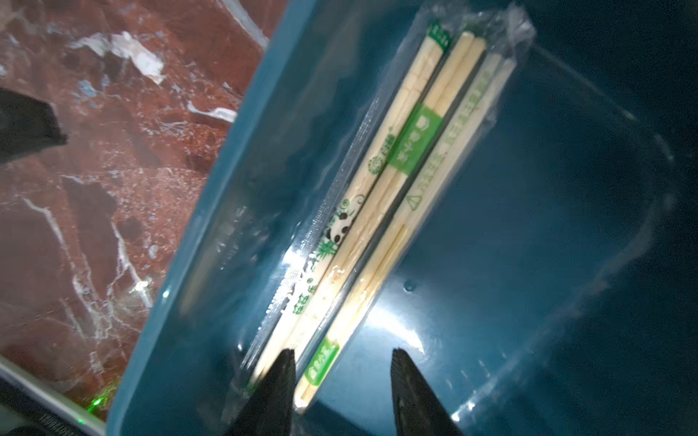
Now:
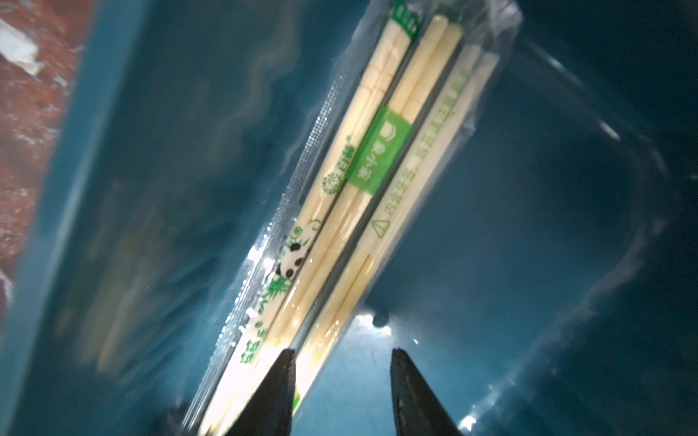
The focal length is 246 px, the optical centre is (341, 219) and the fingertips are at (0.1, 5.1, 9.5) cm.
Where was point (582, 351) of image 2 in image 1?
[594, 320]
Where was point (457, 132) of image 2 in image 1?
[481, 123]
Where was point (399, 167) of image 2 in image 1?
[431, 152]
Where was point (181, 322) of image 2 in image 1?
[248, 275]
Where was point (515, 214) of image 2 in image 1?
[532, 196]
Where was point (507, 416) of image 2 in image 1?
[522, 382]
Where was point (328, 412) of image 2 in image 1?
[361, 368]
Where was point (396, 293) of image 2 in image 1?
[424, 263]
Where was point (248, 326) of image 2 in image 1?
[301, 281]
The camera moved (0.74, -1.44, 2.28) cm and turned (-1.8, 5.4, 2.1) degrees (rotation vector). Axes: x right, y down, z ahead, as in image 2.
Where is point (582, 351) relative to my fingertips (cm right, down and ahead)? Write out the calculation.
Same point in image 1: (594, 320)
Lens distortion: small
Without the rotation = (594, 320) rotated by (1.8, -5.4, -2.1) degrees = (551, 295)
Parallax in y = 295 - 351 = -56 px
Pixels from centre = 295 - 219 = 76 px
Depth = (focal length * move down - pixels from centre * move ahead) / parallax = (246 * (-1.44) - 76 * 2.28) / (-56) = (-354.24 - 173.28) / (-56) = -527.52 / (-56) = 9.4 cm
Right of the camera ≈ 9.3 cm
Down from the camera ≈ 4.7 cm
Offset = (right, down, depth) - fingertips = (9.3, 4.7, 9.4) - (0.1, 5.1, 9.5) = (9.2, -0.4, -0.1) cm
Between the fingers? no
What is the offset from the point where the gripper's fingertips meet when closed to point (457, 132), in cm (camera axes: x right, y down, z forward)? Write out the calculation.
Same point in image 1: (481, 123)
Lens distortion: small, but non-square pixels can throw off triangulation
Estimated depth ≈ 8.9 cm
Right of the camera ≈ 4.2 cm
Down from the camera ≈ -2.9 cm
Offset = (right, down, depth) - fingertips = (4.2, -2.9, 8.9) - (0.1, 5.1, 9.5) = (4.1, -8.0, -0.6) cm
Between the fingers? no
